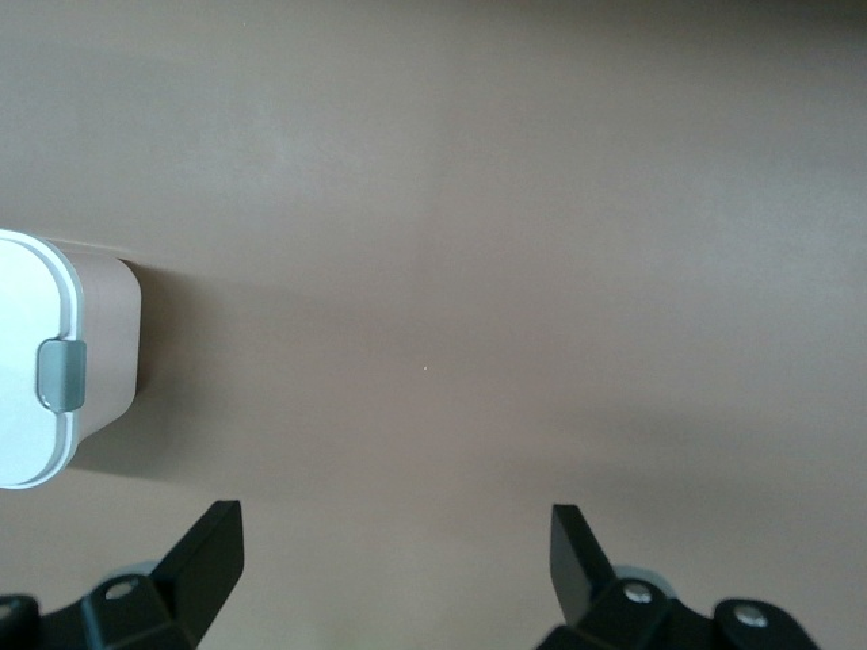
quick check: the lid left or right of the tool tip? left
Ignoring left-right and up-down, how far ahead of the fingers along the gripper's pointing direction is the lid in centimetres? around 28.0 cm
